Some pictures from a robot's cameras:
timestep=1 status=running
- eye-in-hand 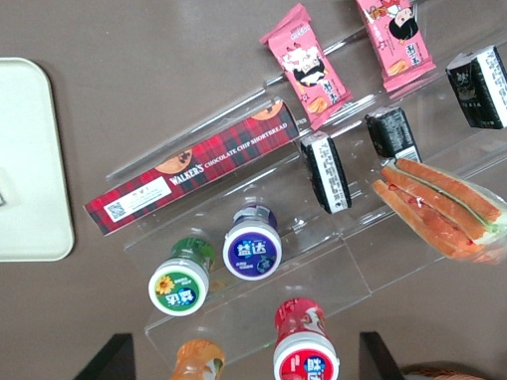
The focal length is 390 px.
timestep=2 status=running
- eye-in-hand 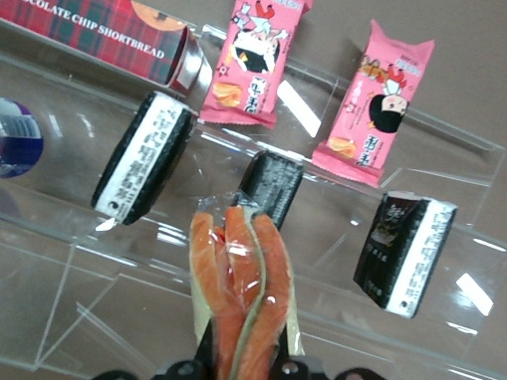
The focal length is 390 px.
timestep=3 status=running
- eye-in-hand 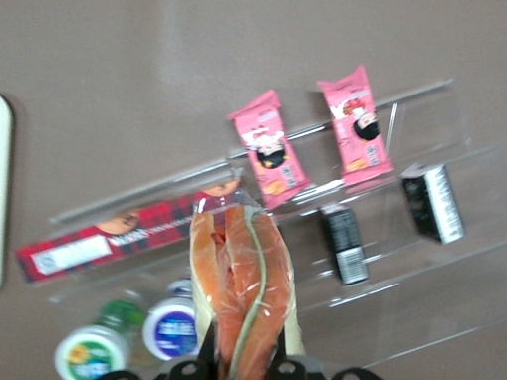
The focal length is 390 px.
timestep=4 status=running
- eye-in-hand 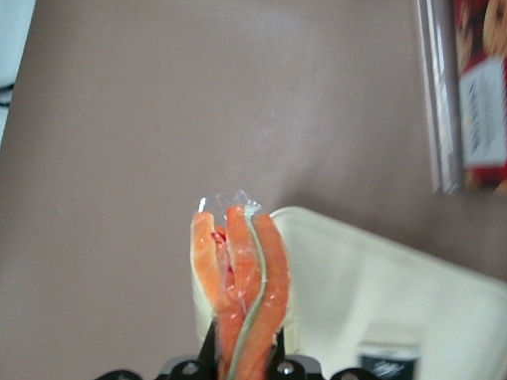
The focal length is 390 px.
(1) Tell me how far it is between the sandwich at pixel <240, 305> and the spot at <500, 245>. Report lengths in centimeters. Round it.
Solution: around 31 cm
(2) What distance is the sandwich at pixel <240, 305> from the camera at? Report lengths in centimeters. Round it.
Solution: around 15 cm
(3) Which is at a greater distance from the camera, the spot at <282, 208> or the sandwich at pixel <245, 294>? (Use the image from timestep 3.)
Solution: the spot at <282, 208>
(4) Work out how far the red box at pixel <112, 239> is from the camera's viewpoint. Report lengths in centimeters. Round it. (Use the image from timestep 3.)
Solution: around 39 cm
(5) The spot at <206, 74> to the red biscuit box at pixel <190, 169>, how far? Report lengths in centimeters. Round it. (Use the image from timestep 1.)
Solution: around 15 cm
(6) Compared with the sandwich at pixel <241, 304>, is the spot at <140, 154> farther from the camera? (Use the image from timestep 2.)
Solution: yep
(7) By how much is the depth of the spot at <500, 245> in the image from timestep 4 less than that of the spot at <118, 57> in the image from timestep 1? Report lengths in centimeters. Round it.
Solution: 14 cm
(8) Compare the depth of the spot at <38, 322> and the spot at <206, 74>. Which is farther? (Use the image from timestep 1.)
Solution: the spot at <38, 322>
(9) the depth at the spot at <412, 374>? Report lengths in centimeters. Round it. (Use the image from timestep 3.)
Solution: around 52 cm
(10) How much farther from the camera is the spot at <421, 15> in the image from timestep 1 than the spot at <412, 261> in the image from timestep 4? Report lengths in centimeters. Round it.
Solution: 10 cm
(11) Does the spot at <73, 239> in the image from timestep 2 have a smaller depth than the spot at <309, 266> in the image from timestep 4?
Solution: yep
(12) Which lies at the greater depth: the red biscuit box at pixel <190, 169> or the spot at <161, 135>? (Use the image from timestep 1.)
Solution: the spot at <161, 135>
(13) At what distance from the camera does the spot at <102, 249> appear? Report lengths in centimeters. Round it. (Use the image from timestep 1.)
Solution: around 54 cm
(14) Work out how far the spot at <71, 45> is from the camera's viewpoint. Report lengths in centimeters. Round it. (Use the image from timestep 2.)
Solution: around 24 cm
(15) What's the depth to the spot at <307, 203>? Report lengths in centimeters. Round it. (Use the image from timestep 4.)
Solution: around 38 cm
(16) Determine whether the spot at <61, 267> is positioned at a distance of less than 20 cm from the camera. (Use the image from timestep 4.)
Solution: nope
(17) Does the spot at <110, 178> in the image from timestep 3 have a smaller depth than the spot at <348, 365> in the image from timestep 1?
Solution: yep
